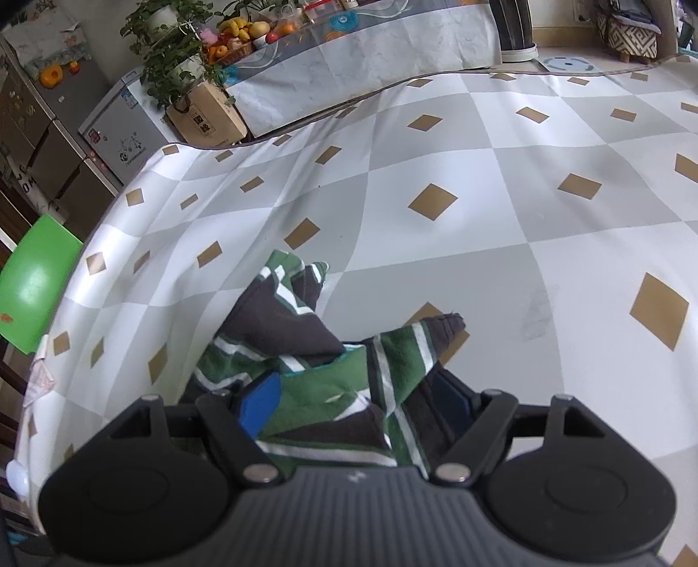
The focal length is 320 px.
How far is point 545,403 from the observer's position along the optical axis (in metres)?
0.158

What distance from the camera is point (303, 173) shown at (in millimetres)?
514

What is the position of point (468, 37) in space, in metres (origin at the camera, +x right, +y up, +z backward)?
(0.463, 1.093, -0.953)

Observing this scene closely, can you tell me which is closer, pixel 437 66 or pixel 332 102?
pixel 437 66

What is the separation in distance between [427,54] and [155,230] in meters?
1.239

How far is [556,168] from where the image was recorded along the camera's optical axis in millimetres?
305

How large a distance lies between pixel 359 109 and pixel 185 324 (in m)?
0.518

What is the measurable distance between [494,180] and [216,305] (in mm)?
344

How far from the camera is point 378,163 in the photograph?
0.420 m

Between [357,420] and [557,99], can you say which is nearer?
[357,420]

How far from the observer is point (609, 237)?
8.06 inches

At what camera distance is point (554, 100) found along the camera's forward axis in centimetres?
39.9

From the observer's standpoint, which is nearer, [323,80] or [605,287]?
[605,287]

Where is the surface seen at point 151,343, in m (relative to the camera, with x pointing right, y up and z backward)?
(-0.285, -0.058, -0.385)

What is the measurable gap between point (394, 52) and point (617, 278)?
135.5 cm

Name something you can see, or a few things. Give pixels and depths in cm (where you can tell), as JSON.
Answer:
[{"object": "garment", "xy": [313, 349]}, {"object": "cardboard box", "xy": [205, 117], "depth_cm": 121.6}, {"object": "green chair", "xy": [35, 296]}]

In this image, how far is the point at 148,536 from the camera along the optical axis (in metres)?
0.034

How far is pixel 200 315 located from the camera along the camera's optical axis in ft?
1.136
